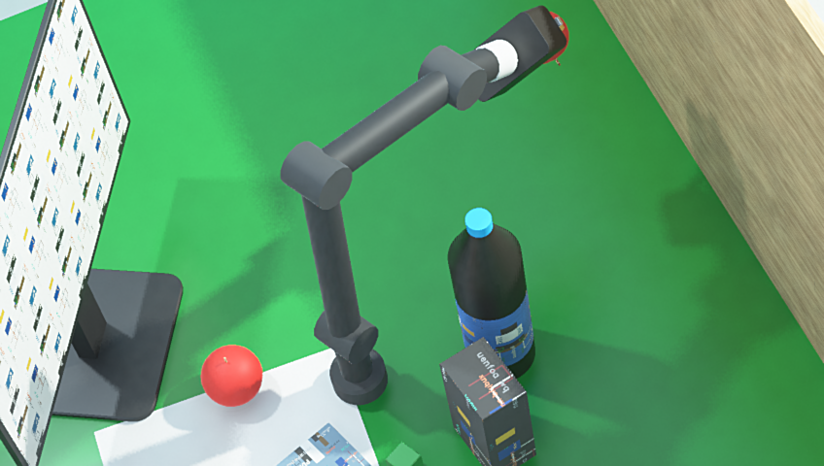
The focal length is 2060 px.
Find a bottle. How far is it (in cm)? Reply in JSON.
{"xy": [493, 290], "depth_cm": 240.8}
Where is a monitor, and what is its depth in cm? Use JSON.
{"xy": [59, 247], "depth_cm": 248.2}
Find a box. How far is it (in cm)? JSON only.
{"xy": [488, 406], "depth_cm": 239.2}
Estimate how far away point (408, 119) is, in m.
2.299
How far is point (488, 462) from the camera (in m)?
2.488
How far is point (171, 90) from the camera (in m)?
2.913
